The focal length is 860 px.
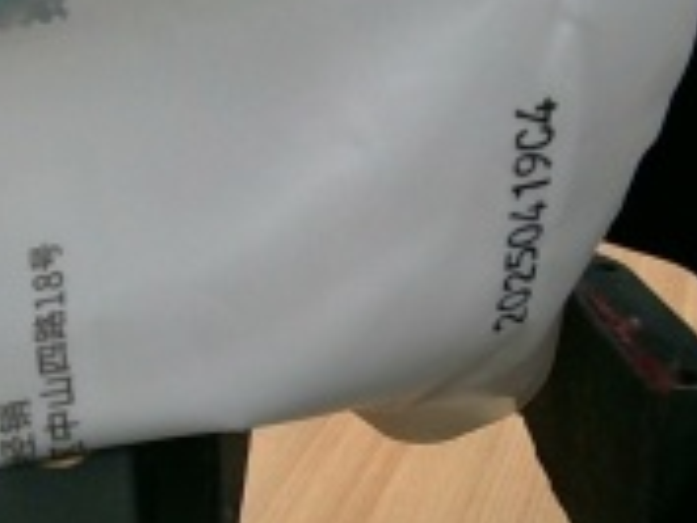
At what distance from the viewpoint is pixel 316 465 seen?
263 mm

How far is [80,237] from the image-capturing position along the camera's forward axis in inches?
2.61

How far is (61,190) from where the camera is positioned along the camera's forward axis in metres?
0.068

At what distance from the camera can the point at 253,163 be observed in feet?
0.222

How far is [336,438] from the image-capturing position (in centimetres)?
27.5

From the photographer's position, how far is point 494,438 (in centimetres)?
28.6

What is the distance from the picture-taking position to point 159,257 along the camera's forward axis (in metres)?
0.066

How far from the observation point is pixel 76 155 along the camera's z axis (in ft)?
0.234

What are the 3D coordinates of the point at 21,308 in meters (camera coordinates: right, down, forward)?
(-0.026, 0.004, 0.067)

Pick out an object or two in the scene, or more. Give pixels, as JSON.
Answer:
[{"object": "pouch", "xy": [163, 127]}]

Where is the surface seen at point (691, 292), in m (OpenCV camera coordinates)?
(0.154, 0.014, 0.393)
